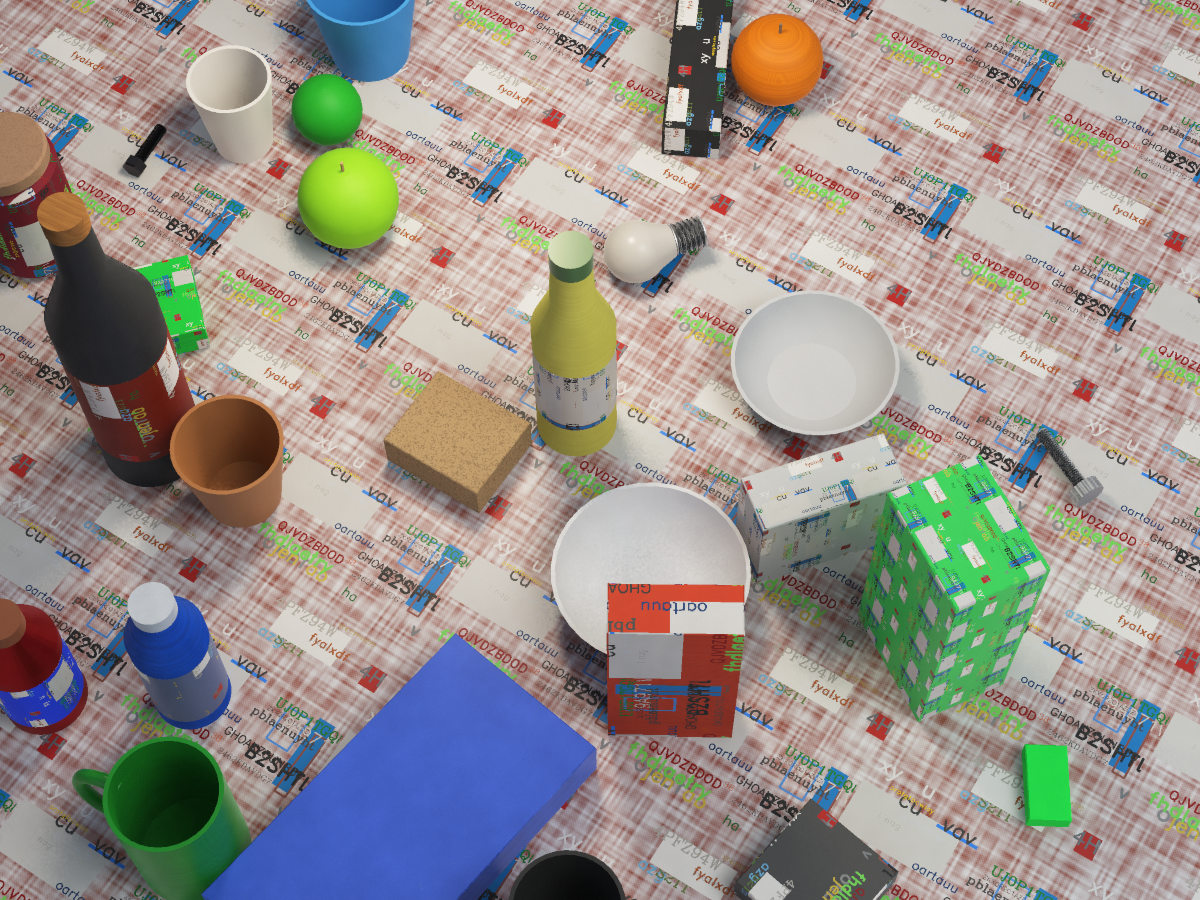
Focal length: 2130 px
Compare the depth of the block located at 1046,785 and the cup located at 234,101. Which is farther? Return JSON. -> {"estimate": "cup"}
Does the bowl located at 815,362 or the bottle located at 175,657 sit farther from the camera? Return JSON. -> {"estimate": "bowl"}
Tell me how much more distant point 782,67 is than point 33,835. I need it in feet. Return JSON. -> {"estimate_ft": 0.8}
Say the depth of point 749,273. I need it in feet. Return JSON. -> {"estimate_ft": 5.5}
What is the depth value of point 26,664? I need it in feet. Return JSON. -> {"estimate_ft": 4.6}
Distance from camera to point 353,492: does it exceed 2 ft? Return JSON. -> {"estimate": true}
Please determine how far apart the bowl located at 815,362 and the block located at 1046,785 are. I need it in feet. Return JSON. -> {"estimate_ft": 1.2}
From this vantage point, how far off is point 842,351? I need it in feet. Return JSON. -> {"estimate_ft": 5.3}
